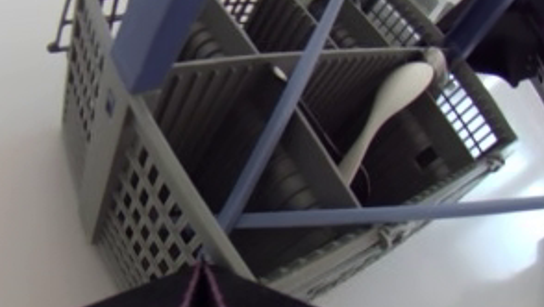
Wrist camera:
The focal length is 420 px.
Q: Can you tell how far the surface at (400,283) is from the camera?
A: 0.283 m
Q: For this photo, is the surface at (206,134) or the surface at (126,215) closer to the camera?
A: the surface at (126,215)
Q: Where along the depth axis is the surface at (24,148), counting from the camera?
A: 0.208 m
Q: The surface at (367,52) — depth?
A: 0.218 m
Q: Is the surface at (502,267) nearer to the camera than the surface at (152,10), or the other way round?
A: the surface at (152,10)
